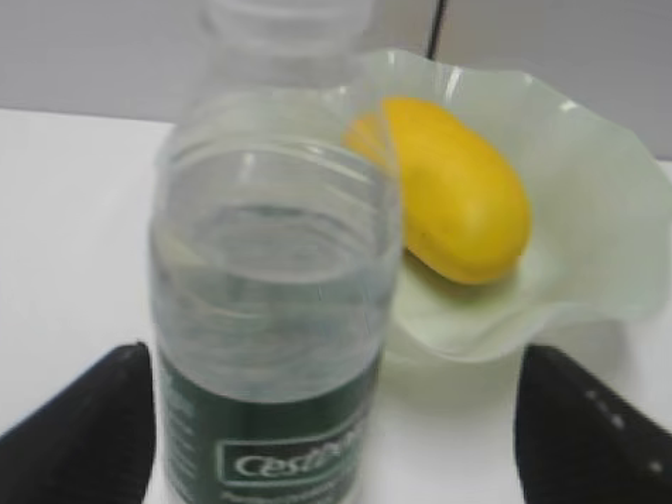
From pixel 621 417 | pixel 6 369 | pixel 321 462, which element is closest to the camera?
pixel 621 417

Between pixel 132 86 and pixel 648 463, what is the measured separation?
36.1 cm

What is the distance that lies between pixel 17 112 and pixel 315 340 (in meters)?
0.318

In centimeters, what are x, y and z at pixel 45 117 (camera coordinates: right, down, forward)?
(-16.7, -7.7, 39.4)

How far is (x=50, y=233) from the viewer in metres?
0.313

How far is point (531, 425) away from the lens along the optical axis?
0.373ft

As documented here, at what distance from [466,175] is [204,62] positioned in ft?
0.571

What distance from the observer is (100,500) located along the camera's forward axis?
9.8 cm

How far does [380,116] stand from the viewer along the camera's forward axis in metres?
0.323

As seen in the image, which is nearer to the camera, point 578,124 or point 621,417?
point 621,417

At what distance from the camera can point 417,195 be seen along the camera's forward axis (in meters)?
0.289

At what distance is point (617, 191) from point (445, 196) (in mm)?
78

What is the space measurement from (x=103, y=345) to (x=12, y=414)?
0.040 m

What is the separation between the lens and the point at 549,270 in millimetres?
306

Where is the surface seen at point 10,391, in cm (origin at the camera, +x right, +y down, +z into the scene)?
(-11.4, 4.9, 24.5)

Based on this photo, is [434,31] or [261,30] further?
[434,31]

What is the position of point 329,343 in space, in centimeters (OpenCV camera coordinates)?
(-0.1, 2.0, 15.4)

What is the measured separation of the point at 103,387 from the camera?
0.329ft

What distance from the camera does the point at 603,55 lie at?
378 millimetres

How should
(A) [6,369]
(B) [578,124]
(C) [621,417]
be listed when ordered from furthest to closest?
(B) [578,124]
(A) [6,369]
(C) [621,417]

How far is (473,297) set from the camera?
0.294 m

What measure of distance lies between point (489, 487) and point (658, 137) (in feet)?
0.863
